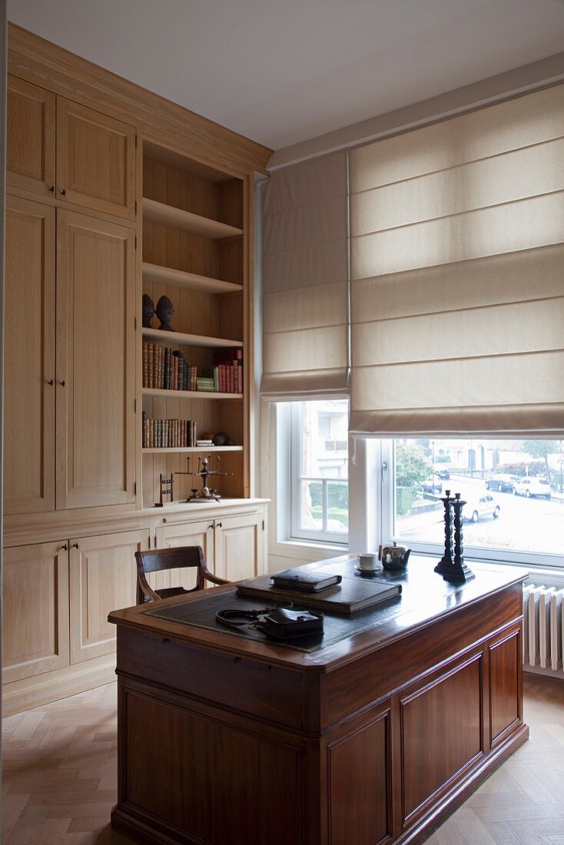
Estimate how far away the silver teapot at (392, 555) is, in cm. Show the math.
Endpoints: (378, 552), (410, 552)
Physical size ≈ 14.5 cm
Apparent size = 410 - 378 = 32 px
Focal length ≈ 670 px
Depth = focal length * physical size / apparent size = 670 * 14.5 / 32 = 303.6 cm
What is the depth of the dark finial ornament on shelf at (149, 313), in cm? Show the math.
Endpoints: (148, 295), (148, 328)
Physical size ≈ 21.2 cm
Apparent size = 328 - 295 = 33 px
Depth = focal length * physical size / apparent size = 670 * 21.2 / 33 = 430.4 cm
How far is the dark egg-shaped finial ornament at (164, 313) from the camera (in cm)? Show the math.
Endpoints: (166, 295), (163, 330)
Physical size ≈ 22.5 cm
Apparent size = sqrt((166 - 163)^2 + (330 - 295)^2) = 35 px
Depth = focal length * physical size / apparent size = 670 * 22.5 / 35 = 430.7 cm
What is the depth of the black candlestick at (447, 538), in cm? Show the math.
Endpoints: (449, 490), (440, 575)
Physical size ≈ 37.5 cm
Apparent size = sqrt((449 - 440)^2 + (575 - 490)^2) = 85 px
Depth = focal length * physical size / apparent size = 670 * 37.5 / 85 = 295.6 cm
